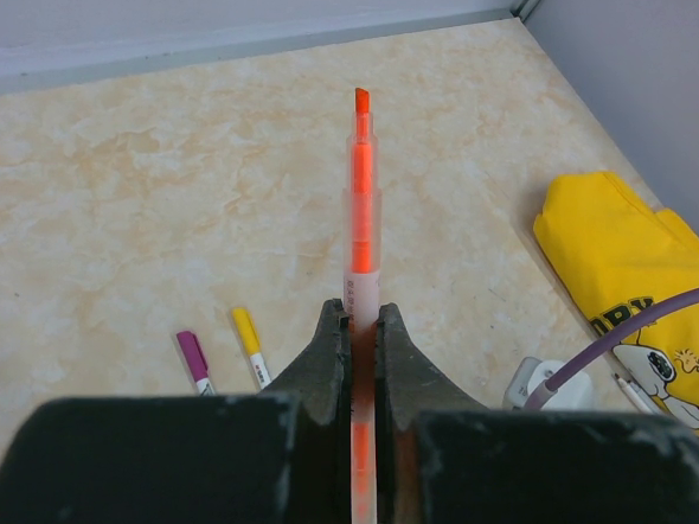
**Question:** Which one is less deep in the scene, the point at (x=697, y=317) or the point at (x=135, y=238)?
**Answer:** the point at (x=135, y=238)

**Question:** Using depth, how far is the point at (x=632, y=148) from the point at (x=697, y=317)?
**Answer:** 30.9 centimeters

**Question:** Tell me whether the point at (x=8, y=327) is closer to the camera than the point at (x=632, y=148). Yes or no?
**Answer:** yes

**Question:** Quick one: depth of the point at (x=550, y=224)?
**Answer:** 52.1 centimeters

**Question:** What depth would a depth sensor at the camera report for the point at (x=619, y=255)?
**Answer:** 52.1 centimeters

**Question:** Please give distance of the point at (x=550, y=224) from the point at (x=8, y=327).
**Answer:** 52.0 centimeters

